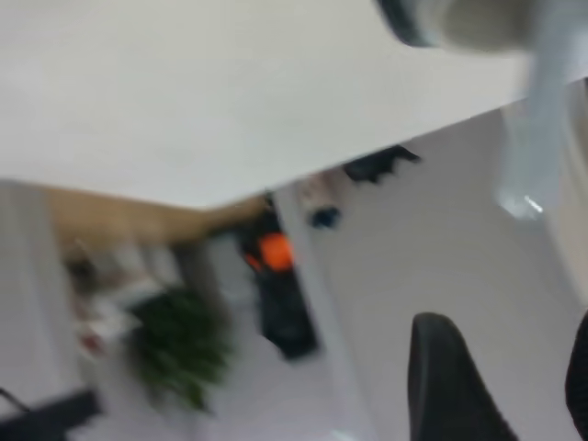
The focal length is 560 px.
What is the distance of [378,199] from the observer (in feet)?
4.778

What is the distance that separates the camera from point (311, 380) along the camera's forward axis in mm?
3768

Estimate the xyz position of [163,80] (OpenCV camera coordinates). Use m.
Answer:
(-0.078, -0.084, 0.324)

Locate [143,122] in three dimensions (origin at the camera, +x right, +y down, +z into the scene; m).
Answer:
(-0.103, -0.070, 0.374)

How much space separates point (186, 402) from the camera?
160.20 inches

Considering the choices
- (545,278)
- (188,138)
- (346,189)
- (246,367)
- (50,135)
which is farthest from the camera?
(246,367)

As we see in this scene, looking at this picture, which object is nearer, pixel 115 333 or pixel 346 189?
pixel 346 189

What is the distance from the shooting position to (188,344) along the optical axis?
406.2 cm

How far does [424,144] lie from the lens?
1416 millimetres

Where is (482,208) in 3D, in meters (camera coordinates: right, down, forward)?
(0.440, -0.047, 1.362)

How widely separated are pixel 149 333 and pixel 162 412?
0.553m

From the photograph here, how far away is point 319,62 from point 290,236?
120.0 cm

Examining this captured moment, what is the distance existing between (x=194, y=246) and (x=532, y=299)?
319.0cm

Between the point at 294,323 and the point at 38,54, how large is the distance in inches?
125.84

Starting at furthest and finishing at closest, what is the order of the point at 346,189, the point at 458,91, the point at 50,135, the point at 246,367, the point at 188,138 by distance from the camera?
the point at 246,367 > the point at 346,189 > the point at 458,91 > the point at 188,138 > the point at 50,135

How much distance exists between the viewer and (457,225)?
138.3cm

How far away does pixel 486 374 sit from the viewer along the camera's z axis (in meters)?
1.347

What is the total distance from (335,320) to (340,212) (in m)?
0.286

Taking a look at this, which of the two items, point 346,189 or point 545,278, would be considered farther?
point 346,189

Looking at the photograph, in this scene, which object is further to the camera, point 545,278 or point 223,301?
point 223,301

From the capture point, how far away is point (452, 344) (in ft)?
0.359

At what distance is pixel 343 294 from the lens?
1486 millimetres

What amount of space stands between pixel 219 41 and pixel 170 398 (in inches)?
161.45
